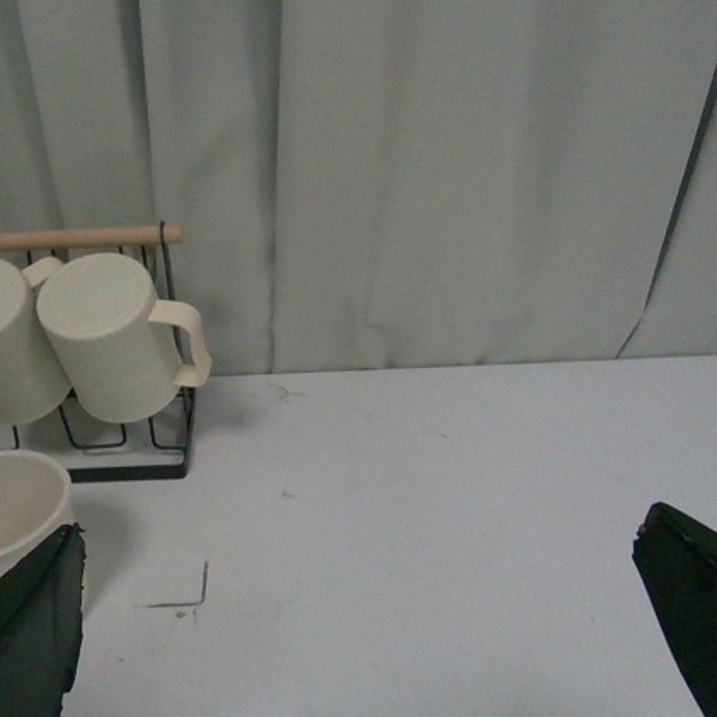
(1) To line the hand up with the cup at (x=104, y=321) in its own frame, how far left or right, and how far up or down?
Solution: 0.115 meters to the left, then 0.109 meters down
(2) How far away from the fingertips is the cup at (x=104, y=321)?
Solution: 0.340 meters
